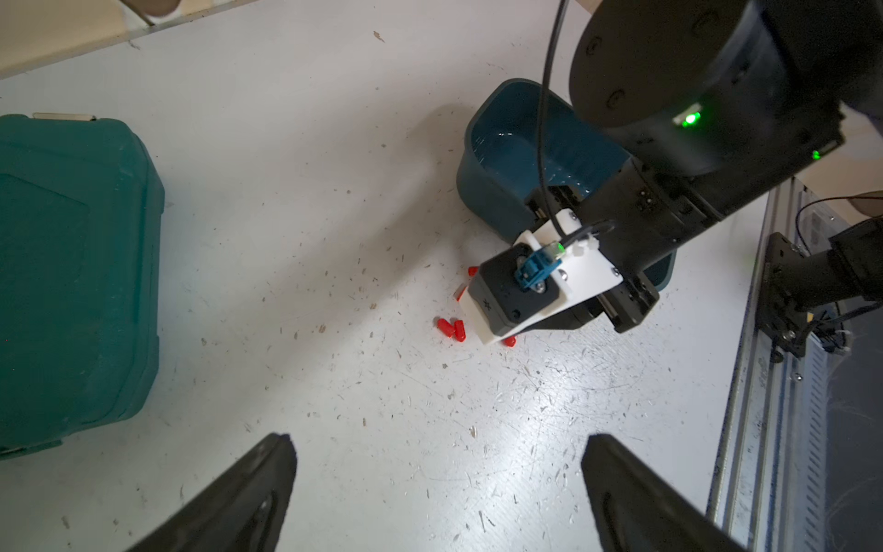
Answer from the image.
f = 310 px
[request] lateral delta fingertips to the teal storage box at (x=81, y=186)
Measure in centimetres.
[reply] left: 22.2 centimetres
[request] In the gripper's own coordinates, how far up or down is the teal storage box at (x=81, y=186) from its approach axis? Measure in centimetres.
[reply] up: 4.6 centimetres
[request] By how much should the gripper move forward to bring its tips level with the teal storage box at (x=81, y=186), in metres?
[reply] 0.131 metres
